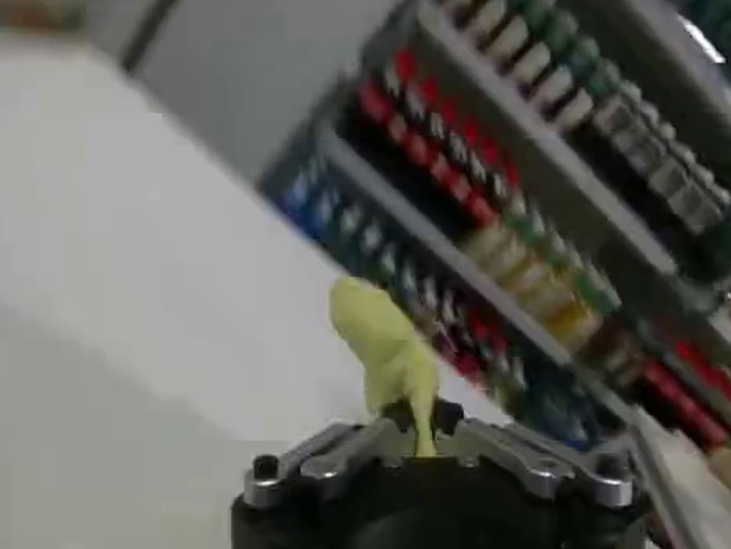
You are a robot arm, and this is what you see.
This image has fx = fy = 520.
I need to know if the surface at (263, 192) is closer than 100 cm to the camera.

No.

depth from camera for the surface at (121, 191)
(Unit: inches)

17

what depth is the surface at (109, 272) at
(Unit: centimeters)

36

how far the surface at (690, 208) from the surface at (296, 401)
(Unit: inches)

50

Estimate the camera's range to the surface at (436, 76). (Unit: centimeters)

148

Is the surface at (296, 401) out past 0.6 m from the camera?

No.

